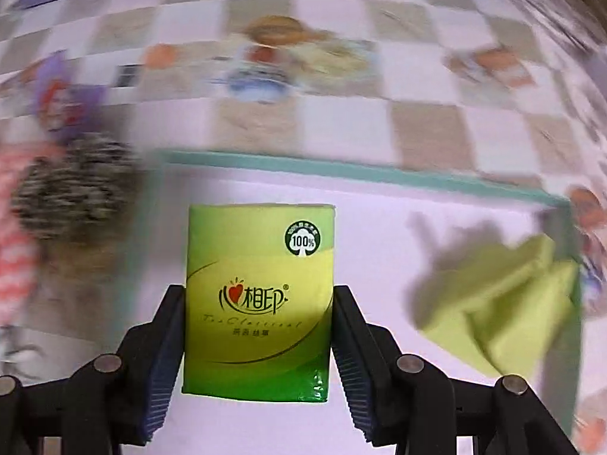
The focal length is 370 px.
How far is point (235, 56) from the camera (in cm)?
28.4
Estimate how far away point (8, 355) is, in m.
0.205
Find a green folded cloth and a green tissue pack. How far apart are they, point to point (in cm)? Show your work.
Green folded cloth: at (498, 308), depth ≈ 17.6 cm
Green tissue pack: at (260, 291), depth ≈ 10.5 cm
Difference across the image ≈ 15.0 cm
Depth difference = 17.6 - 10.5 = 7.1 cm
Straight-line distance = sqrt(difference across the image^2 + depth difference^2) = sqrt(15.0^2 + 7.1^2) = 16.6 cm
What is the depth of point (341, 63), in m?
0.273
